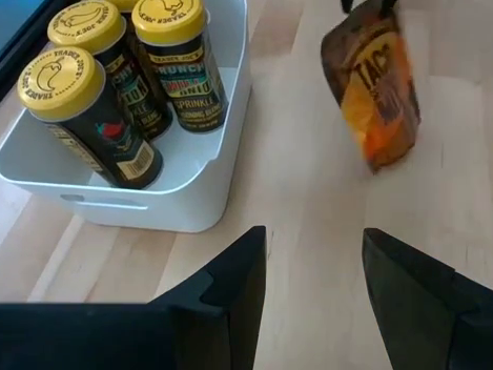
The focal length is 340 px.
**Which way in the image should the yellow lid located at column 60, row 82 be dragged so it ends up nearer the brown packet located at column 364, row 53, right or left? Format: JSON**
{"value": "right"}

**Putting the brown packet located at column 364, row 53 into the spot the yellow lid currently occupies means moving it which way in the image, right or left? Format: JSON**
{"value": "left"}

